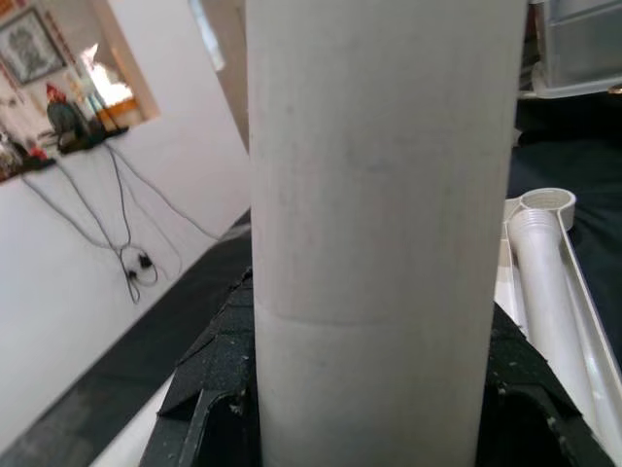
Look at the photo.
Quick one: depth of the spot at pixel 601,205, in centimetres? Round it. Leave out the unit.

47

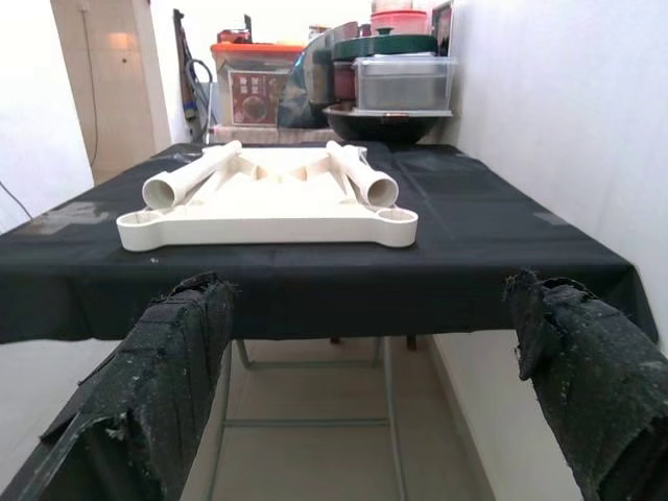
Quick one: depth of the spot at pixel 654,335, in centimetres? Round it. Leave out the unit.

50

